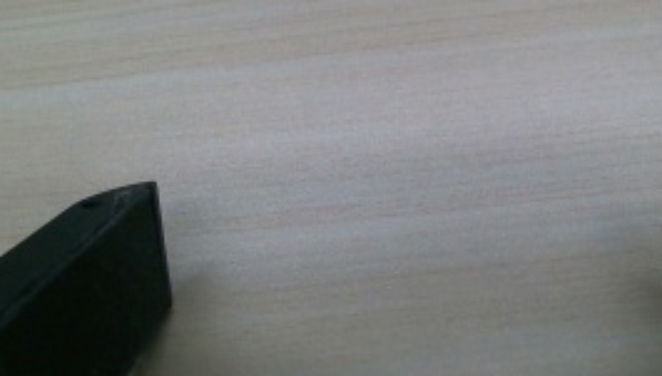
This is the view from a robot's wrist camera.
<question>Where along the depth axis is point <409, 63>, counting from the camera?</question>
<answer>12.3 centimeters.</answer>
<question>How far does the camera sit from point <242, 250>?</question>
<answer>11.5 centimeters.</answer>
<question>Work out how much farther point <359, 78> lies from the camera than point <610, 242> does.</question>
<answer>2.0 centimeters.</answer>
